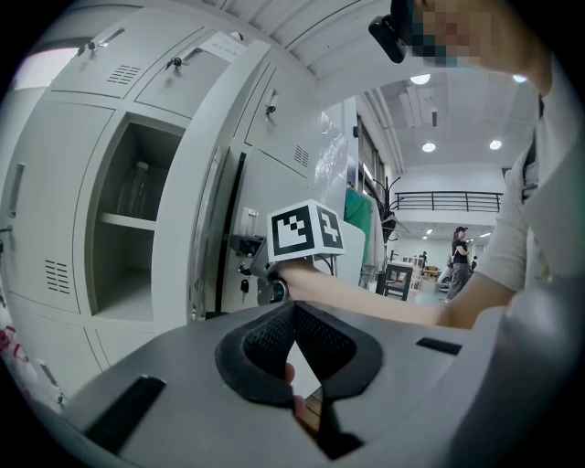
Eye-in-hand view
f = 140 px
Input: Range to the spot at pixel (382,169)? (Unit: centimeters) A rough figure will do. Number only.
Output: 489
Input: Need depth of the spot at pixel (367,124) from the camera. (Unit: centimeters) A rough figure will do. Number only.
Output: 324
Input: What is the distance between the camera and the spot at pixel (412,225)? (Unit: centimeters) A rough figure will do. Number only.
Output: 494
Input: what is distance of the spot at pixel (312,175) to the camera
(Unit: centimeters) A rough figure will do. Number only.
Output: 50
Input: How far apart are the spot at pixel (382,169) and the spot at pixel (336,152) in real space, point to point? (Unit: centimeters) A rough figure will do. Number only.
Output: 578
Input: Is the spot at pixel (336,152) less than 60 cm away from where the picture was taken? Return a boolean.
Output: False
